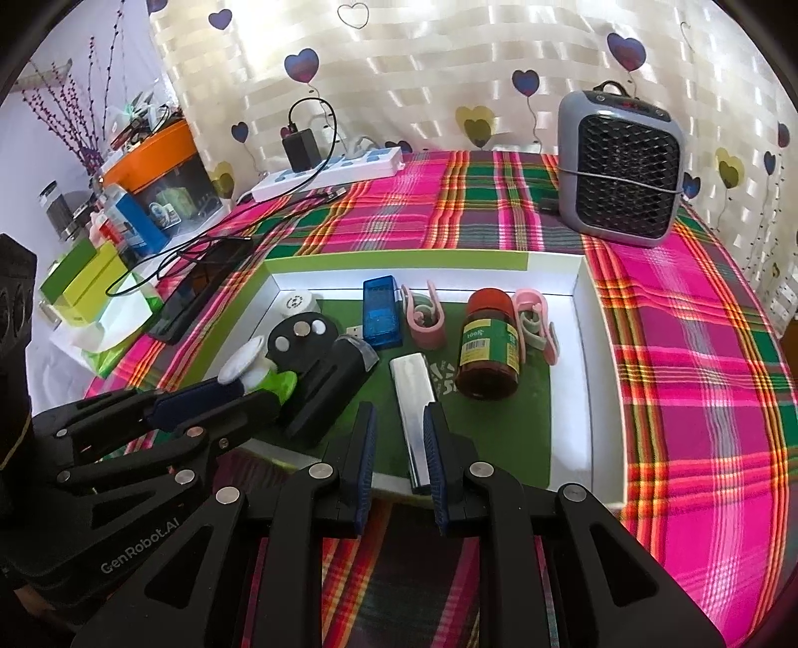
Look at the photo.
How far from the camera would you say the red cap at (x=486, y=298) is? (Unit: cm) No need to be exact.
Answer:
about 16cm
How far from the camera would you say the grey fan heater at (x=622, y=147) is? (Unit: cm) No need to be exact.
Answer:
about 15cm
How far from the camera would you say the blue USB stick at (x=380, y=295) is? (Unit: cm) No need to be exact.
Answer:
about 20cm
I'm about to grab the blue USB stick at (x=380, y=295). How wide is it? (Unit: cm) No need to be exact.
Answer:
about 2cm
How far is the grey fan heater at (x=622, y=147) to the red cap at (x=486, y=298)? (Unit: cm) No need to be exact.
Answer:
about 17cm
